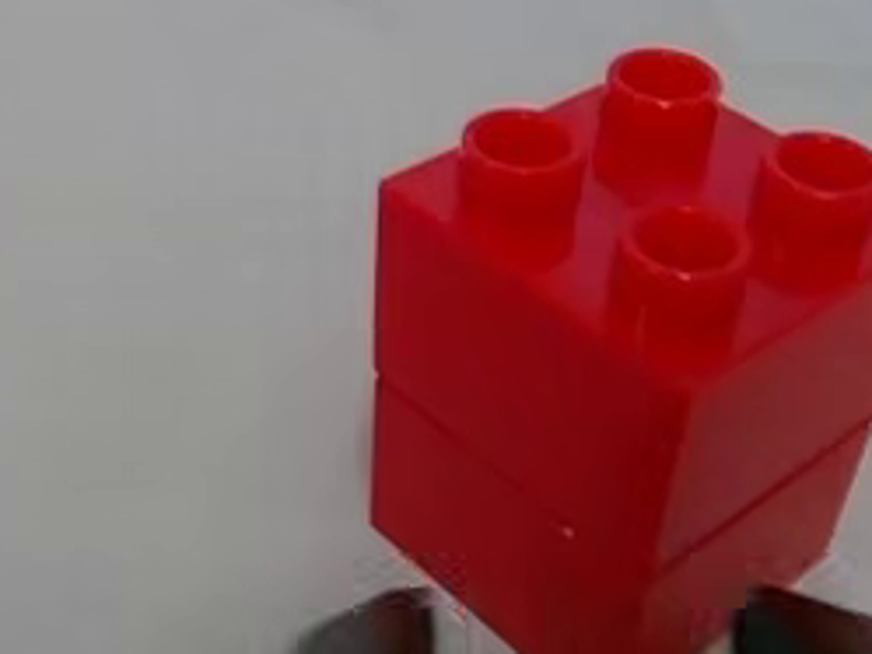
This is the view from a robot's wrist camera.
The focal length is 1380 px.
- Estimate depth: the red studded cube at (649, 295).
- 3.2in or so.
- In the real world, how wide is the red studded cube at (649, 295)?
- Around 1.6in, I'd say.
